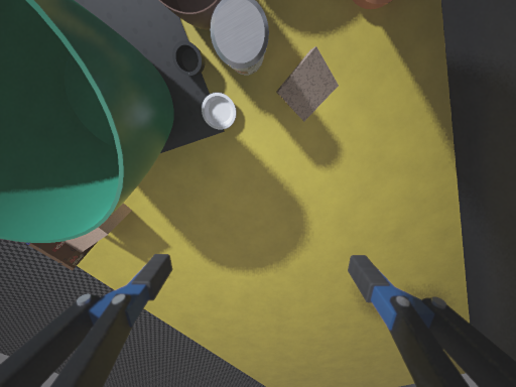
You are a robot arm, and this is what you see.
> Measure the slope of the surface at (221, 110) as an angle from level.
0°
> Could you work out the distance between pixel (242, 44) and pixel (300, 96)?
151 mm
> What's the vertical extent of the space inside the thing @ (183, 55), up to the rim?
22 mm
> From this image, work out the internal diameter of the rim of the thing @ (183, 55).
31 mm
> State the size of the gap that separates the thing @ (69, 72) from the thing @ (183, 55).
27 mm
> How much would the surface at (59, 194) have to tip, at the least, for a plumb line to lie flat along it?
8°
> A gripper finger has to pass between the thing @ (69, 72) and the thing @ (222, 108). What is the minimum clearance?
45 mm
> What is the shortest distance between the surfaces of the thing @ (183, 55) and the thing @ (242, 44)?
34 mm
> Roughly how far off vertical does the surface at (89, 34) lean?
5°
